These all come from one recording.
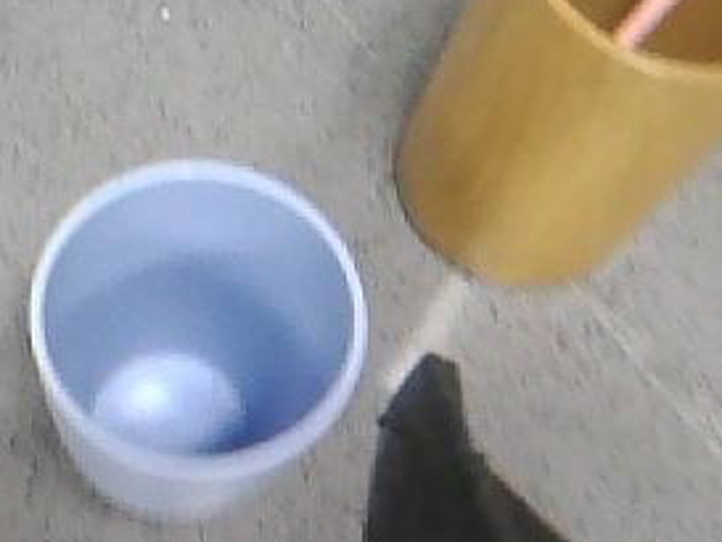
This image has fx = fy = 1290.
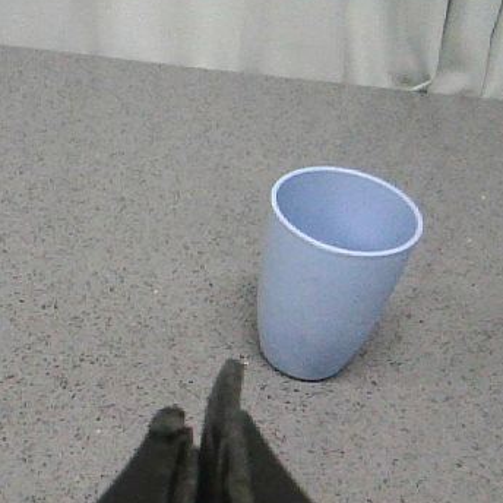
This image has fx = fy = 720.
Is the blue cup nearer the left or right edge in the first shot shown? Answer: left
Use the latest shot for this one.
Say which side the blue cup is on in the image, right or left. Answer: right
